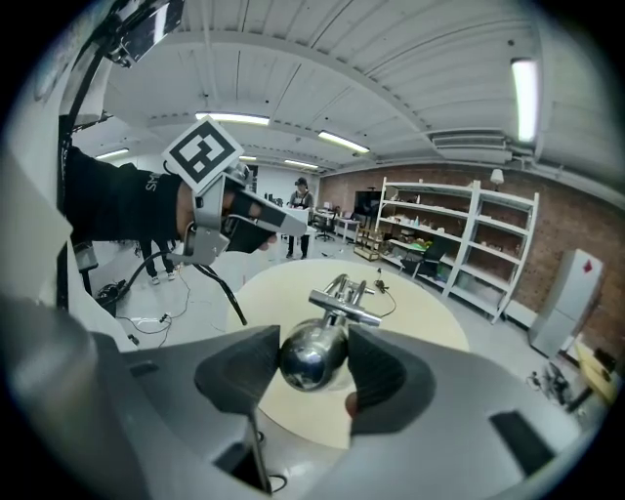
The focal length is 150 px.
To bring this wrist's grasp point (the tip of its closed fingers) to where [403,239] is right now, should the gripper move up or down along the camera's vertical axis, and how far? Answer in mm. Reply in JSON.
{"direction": "up", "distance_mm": 332}

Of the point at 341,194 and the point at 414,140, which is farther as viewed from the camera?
the point at 341,194

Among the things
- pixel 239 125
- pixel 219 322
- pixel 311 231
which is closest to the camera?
pixel 219 322

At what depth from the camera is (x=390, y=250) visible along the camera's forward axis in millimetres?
3423

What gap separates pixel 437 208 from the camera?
210.2 cm

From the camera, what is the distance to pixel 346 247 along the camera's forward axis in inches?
164.10

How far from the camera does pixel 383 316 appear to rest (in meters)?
0.508

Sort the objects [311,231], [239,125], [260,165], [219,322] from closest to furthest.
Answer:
[219,322] → [311,231] → [239,125] → [260,165]

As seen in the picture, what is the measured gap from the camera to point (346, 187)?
16.643ft

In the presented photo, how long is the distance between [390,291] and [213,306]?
170.7cm

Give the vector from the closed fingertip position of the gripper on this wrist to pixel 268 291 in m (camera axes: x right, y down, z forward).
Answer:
(-0.186, 0.112, 0.491)

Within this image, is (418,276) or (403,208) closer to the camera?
(418,276)

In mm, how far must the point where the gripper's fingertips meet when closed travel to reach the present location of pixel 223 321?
1569

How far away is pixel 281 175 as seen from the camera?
525.8 centimetres

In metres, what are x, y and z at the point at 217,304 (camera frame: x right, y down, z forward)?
(-1.087, 0.584, 1.439)

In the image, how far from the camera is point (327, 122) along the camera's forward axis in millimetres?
2373

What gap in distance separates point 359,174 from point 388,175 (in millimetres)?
1122

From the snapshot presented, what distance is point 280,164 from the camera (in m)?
5.061

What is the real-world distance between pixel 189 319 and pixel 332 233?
16.677 feet

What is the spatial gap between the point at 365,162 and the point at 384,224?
2.125 meters

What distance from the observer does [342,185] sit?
5.259 m

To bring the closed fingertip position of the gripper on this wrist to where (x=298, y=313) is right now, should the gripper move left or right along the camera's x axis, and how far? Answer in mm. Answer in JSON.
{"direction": "left", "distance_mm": 47}

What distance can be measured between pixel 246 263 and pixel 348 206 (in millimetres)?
3976

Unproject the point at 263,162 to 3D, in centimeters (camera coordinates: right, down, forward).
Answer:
(-191.4, -342.1, 492.0)

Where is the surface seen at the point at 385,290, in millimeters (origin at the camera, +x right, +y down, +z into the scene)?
(354, 188, 673)

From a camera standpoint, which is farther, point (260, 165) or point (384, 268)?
point (260, 165)

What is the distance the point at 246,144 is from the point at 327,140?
99.37 inches
